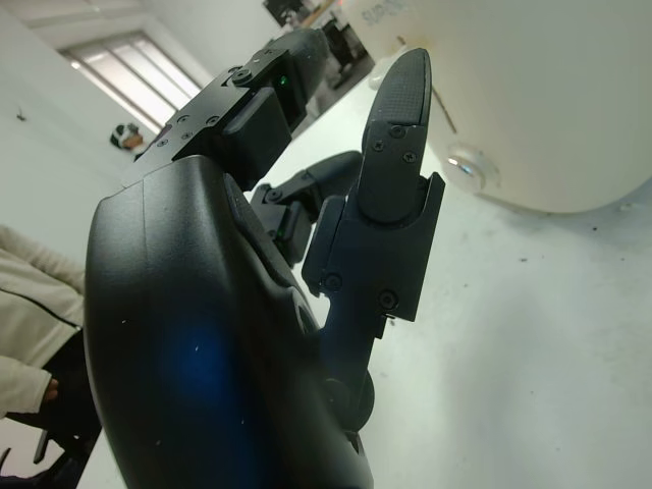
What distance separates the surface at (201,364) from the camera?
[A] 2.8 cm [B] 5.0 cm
B
